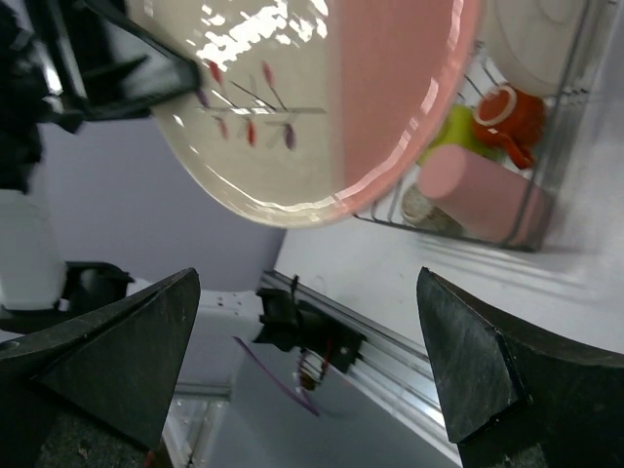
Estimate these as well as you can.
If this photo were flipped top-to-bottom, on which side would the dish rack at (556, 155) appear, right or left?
Right

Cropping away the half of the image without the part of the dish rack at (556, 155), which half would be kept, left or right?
Right

